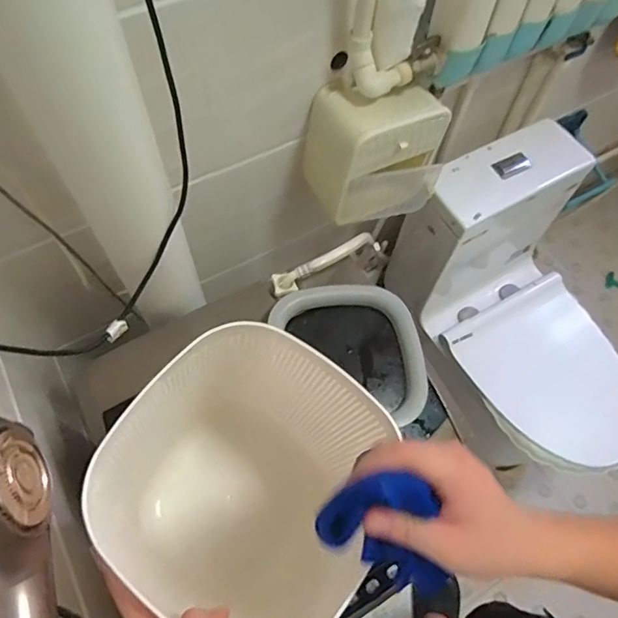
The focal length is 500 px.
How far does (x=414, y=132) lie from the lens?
0.830 metres

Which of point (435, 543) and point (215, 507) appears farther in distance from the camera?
point (215, 507)

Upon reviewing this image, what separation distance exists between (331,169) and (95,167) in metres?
0.453

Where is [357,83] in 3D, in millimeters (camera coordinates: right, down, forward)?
(76, -352, 787)

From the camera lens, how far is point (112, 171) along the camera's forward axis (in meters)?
0.562

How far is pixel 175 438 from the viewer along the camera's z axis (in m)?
0.622

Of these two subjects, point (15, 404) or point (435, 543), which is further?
point (15, 404)

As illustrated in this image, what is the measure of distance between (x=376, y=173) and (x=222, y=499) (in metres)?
0.563

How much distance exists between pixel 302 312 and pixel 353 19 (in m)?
0.426

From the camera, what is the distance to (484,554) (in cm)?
32.5

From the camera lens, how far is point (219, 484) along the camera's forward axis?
625 millimetres

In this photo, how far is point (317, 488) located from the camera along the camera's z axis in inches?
25.54

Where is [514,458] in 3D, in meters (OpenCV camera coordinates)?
(0.586, 0.426, 1.434)

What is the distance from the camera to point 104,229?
0.620m

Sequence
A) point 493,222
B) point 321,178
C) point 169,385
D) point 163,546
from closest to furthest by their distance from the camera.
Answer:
point 163,546
point 169,385
point 321,178
point 493,222

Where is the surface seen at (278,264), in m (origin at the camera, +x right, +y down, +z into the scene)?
(-0.073, -0.107, 1.211)

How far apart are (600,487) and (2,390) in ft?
5.023

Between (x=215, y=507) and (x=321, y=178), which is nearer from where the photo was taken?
(x=215, y=507)

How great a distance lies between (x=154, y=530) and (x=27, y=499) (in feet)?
0.829

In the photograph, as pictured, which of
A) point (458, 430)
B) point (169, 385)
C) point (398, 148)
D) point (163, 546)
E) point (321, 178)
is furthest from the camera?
point (321, 178)

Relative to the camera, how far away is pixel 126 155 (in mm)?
553

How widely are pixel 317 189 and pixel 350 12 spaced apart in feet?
1.051

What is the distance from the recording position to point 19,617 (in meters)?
0.335
